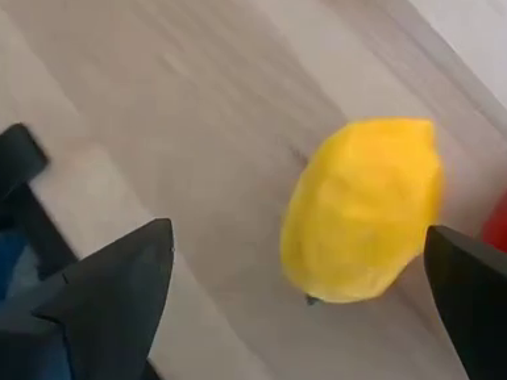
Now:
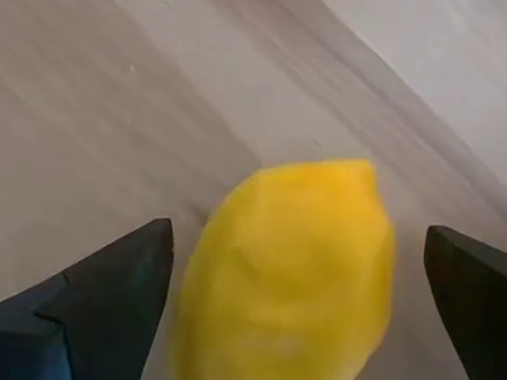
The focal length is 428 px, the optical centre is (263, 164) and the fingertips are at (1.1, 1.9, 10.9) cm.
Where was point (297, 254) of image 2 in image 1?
[376, 179]
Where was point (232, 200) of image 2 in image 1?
[330, 139]
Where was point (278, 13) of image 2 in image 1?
[366, 2]
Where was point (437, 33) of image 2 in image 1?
[496, 25]
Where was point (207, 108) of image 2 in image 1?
[306, 74]
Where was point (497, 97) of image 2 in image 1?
out of view
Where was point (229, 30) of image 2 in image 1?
[327, 15]
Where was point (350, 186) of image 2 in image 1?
[415, 135]
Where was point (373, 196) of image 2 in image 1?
[430, 144]
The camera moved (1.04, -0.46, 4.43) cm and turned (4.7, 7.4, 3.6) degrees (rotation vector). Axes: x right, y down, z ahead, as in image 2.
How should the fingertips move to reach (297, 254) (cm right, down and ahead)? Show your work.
Match in image 1: (376, 179)
Lens distortion: small
Corrected for the turn = (376, 179) rotated by (-4.7, -7.4, -3.6) degrees = (321, 208)
Parallax in y = 208 - 254 = -46 px
Pixels from centre = 208 - 164 = 44 px
Depth = (focal length * move down - pixels from centre * move ahead) / parallax = (428 * (-0.46) - 44 * 4.43) / (-46) = (-196.88 - 194.92) / (-46) = -391.8 / (-46) = 8.5 cm
Right of the camera = (x - centre x) * depth / focal length = (297 - 263) * 8.5 / 428 = 0.7 cm
Down from the camera = (y - centre y) * depth / focal length = (254 - 164) * 8.5 / 428 = 1.8 cm
From the fingertips = (right, down, depth) - fingertips = (0.7, 1.8, 8.5) - (1.1, 1.9, 10.9) = (-0.4, -0.1, -2.4) cm
If I closed now, would that point be between the fingertips? yes
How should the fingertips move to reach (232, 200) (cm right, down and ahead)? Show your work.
Match in image 1: (330, 139)
Lens distortion: small
Corrected for the turn = (330, 139) rotated by (-4.7, -7.4, -3.6) degrees = (274, 172)
Parallax in x = 274 - 232 = 42 px
Pixels from centre = 274 - 263 = 11 px
Depth = (focal length * move right - pixels from centre * move ahead) / parallax = (428 * 1.04 - 11 * 4.43) / 42 = (445.12 - 48.73) / 42 = 396.39 / 42 = 9.4 cm
Right of the camera = (x - centre x) * depth / focal length = (232 - 263) * 9.4 / 428 = -0.7 cm
Down from the camera = (y - centre y) * depth / focal length = (200 - 164) * 9.4 / 428 = 0.8 cm
From the fingertips = (right, down, depth) - fingertips = (-0.7, 0.8, 9.4) - (1.1, 1.9, 10.9) = (-1.8, -1.1, -1.5) cm
If I closed now, would that point be between the fingertips? maybe
